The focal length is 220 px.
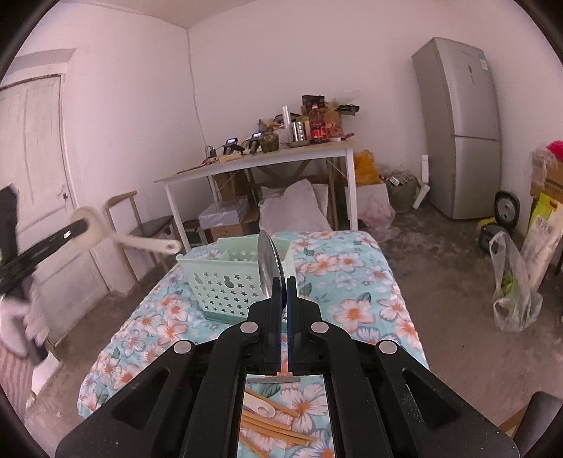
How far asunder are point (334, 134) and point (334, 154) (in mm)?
795

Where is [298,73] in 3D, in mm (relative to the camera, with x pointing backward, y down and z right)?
(-1762, -1597, 109)

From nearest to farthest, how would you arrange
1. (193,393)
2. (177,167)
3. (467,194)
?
1. (193,393)
2. (467,194)
3. (177,167)

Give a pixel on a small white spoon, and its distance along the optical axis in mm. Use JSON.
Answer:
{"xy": [258, 407], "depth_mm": 197}

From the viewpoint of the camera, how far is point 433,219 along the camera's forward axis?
1611mm

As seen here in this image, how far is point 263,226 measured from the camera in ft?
4.81

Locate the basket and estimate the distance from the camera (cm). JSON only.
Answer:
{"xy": [229, 285], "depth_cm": 30.3}

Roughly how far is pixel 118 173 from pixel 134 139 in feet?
1.18

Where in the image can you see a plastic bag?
(510, 292)

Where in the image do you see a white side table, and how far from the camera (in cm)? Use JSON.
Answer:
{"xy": [264, 158], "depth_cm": 97.8}

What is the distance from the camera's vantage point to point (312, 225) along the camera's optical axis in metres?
1.59

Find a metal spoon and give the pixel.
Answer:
[267, 260]

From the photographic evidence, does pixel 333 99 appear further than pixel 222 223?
Yes

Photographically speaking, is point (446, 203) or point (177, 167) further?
point (177, 167)

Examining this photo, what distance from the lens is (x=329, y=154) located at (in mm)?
917

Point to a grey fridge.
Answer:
(461, 127)

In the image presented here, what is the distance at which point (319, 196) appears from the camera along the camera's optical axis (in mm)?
1571

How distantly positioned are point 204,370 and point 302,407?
0.685 ft

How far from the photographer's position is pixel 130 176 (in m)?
1.40

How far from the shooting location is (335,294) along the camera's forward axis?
0.36 metres

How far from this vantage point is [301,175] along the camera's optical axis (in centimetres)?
202.2

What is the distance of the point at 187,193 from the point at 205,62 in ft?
5.40

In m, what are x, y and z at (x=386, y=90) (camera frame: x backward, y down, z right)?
(-1.633, -1.392, 0.969)
